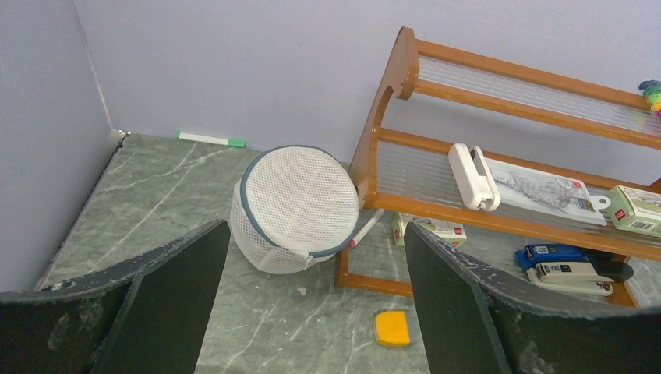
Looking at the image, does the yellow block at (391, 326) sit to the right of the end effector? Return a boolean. true
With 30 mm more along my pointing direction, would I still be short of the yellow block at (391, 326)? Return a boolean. true
